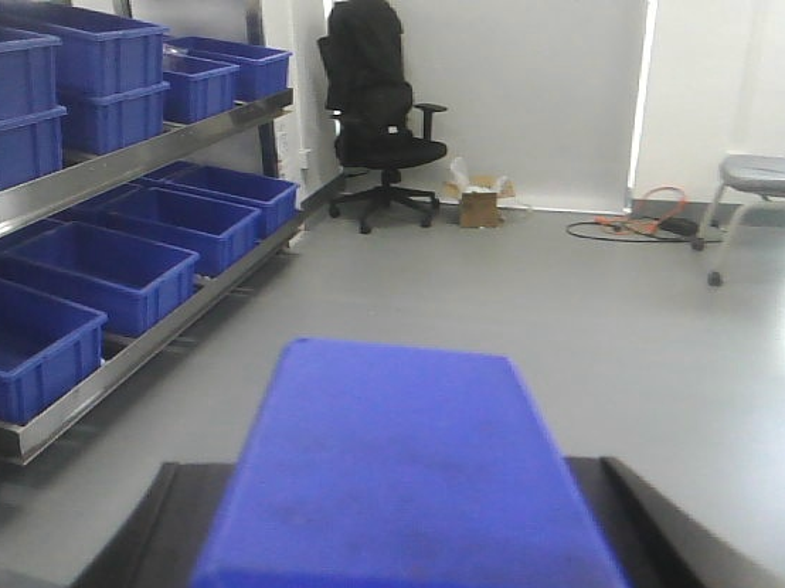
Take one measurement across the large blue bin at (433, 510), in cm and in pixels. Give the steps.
Actual size ≈ 4.1 cm
Opposite edges: (217, 510), (588, 510)
Size in the image = 588 - 217 = 371 px
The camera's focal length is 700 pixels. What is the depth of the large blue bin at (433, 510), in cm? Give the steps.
Distance = focal length * actual size / size in the image = 700 * 4.1 / 371 = 7.7 cm
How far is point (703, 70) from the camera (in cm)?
336.5
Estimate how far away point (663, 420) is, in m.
1.991
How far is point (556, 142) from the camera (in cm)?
371.7
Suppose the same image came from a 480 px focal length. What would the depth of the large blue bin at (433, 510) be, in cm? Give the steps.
Distance = focal length * actual size / size in the image = 480 * 4.1 / 371 = 5.3 cm
